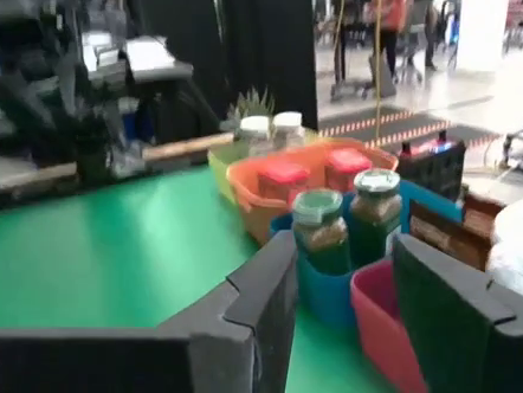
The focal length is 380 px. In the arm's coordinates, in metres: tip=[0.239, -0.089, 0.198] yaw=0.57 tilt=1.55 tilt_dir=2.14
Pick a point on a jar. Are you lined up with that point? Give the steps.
Jar: pixel (378, 203)
Going straight down, the gripper lands: below the image
Error right in the image ≈ 0.049 m
Error up in the image ≈ 0.242 m
Image right, in the arm's axes = (cos(yaw), sin(yaw)) = (cos(0.57), sin(0.57)) = (0.842, 0.540)
Image up, in the arm's axes = (-sin(yaw), cos(yaw)) = (-0.540, 0.842)
Move = error right × image right + error up × image up = 0.049 × (0.842, 0.540) + 0.242 × (-0.540, 0.842) = (-0.089, 0.230) m
Target = tip + move = (0.239, -0.089) + (-0.089, 0.230) = (0.150, 0.141) m
Length of the move = √((-0.089)² + 0.230²) = 0.247 m
Lined up (within 0.02 m)? 0.247 ≥ 0.02, so no
